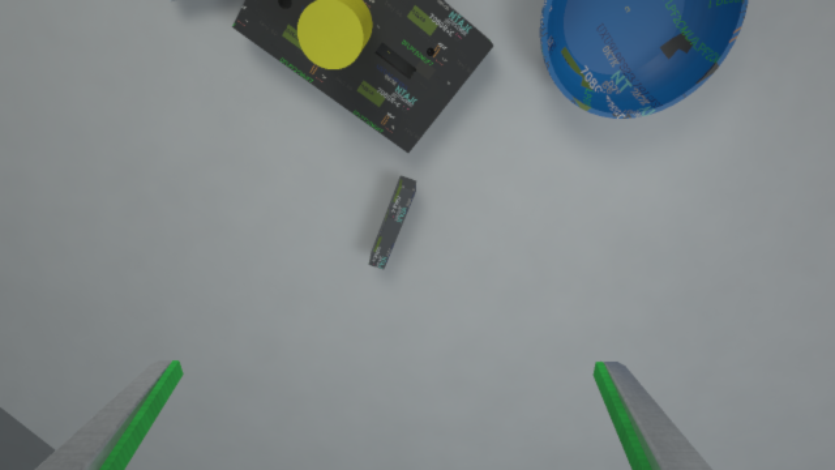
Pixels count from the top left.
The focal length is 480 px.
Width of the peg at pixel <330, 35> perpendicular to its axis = 4.2 centimetres
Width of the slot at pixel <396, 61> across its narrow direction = 1.0 centimetres
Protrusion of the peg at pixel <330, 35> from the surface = 5.5 centimetres
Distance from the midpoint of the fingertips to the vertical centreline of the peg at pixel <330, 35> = 6.2 centimetres
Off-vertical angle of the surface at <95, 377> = 90 deg
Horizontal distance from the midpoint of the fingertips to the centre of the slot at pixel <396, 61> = 1.7 centimetres
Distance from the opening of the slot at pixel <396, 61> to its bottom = 0.8 centimetres
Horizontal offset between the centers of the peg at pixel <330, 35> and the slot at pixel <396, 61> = 4.6 centimetres
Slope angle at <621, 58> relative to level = 0 deg
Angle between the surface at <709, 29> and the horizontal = 60 deg
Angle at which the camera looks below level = 59 deg
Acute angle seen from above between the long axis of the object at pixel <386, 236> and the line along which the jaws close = 69 deg
